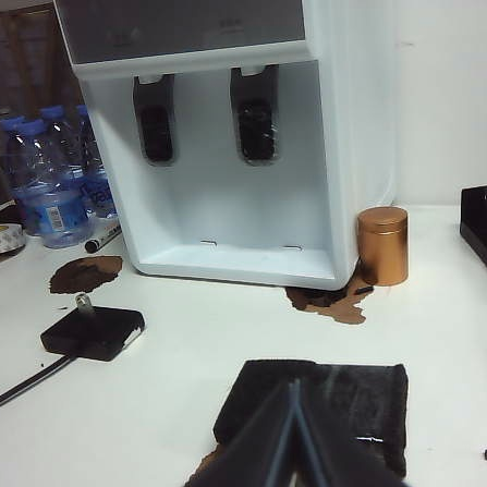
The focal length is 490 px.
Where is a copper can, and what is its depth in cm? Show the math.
Location: (381, 234)
Edges: (382, 207), (382, 284)
Size in pixels = 284 - 207 = 77 px
Real size ~ 7.4 cm
Distance from the camera = focal length * real size / size in pixels = 490 * 7.4 / 77 = 47.1 cm
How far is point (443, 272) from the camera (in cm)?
47.8
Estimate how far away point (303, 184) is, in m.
0.47
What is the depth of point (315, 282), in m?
0.47
